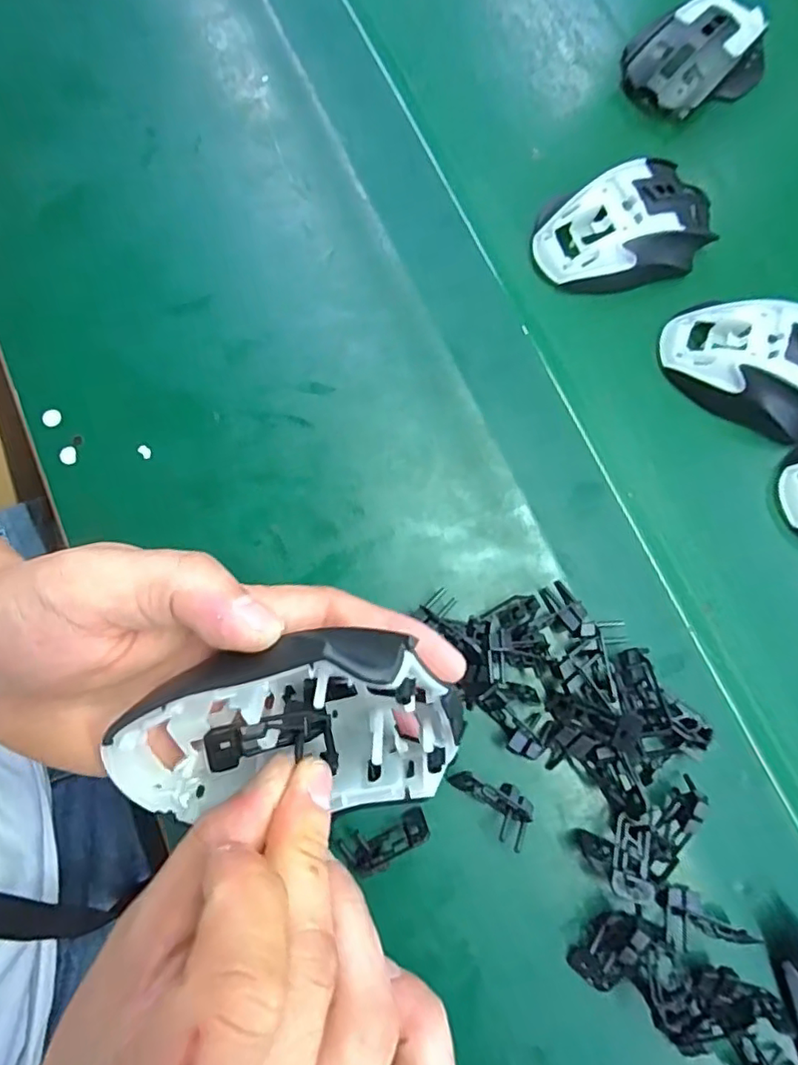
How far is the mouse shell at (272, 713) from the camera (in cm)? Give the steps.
Endpoints: (102, 741), (462, 709)
Real size: about 12.0 cm
Size in the image = sqrt((462 - 102)^2 + (741 - 709)^2) = 361 px
Focal length: about 590 px
Distance = focal length * real size / size in the image = 590 * 12.0 / 361 = 19.6 cm
